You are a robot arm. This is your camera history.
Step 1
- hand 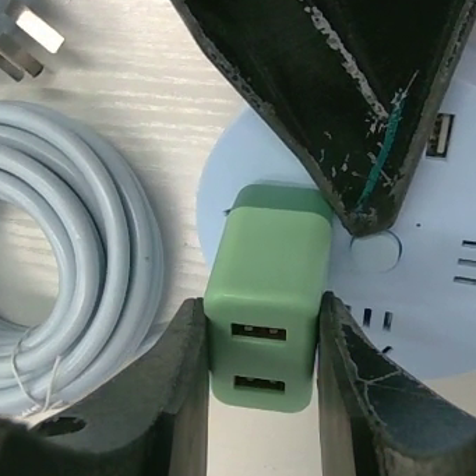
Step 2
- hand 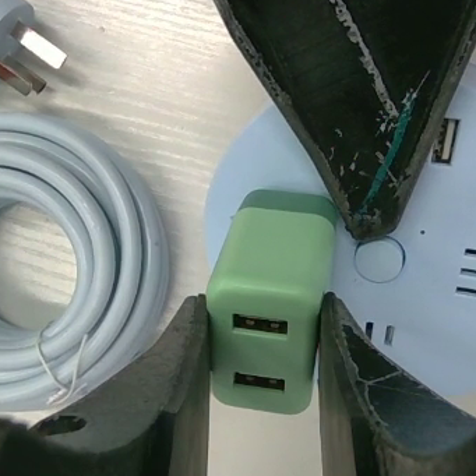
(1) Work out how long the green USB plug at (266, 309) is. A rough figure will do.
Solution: 2 inches
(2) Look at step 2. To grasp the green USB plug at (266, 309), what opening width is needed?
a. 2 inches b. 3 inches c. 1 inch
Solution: c
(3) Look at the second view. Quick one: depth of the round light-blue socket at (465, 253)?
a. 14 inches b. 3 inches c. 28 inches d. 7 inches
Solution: d
